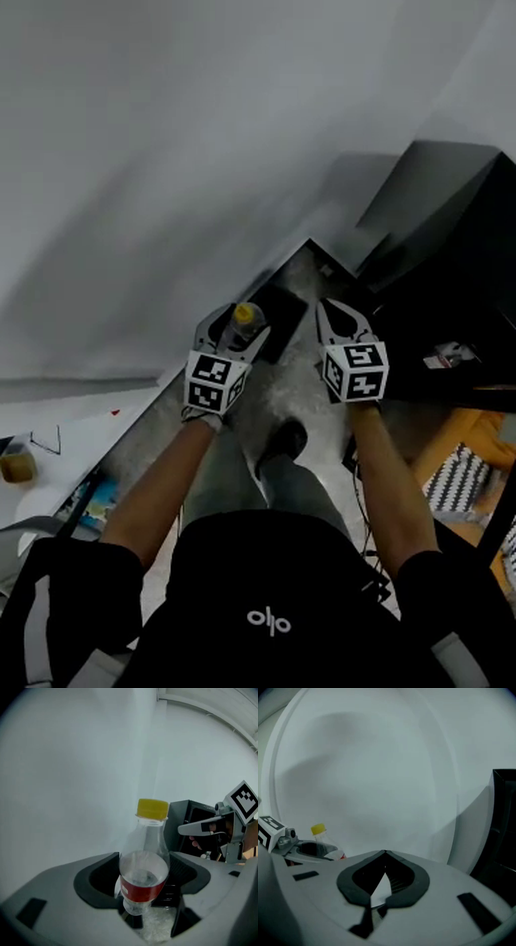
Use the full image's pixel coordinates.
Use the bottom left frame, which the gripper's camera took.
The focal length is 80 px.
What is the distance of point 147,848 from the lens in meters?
0.060

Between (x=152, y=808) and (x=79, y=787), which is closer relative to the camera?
(x=152, y=808)

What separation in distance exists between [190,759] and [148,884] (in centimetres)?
97.2

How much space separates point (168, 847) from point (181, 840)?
0.160 m

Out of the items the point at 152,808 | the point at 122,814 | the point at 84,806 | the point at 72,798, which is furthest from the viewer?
the point at 122,814

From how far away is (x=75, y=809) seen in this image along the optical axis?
0.176 meters

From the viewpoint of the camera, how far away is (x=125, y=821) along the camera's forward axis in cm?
55.5

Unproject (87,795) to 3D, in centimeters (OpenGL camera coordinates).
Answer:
(-11.8, 5.9, -20.1)

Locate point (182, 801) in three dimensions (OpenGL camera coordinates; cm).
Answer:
(30.8, 9.1, -36.8)

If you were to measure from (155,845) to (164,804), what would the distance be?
36mm

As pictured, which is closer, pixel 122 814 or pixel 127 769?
pixel 127 769

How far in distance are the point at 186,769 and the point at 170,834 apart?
637 mm

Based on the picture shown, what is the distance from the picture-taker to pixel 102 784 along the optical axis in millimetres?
247

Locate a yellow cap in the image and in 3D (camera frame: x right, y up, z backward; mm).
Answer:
(152,809), at (19, 6, -58)

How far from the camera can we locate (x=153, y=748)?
54.8 cm

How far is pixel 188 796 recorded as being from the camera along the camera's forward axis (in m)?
0.570

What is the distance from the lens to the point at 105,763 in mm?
226

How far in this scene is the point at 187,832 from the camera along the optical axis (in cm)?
14.1

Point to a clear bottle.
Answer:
(142, 872)
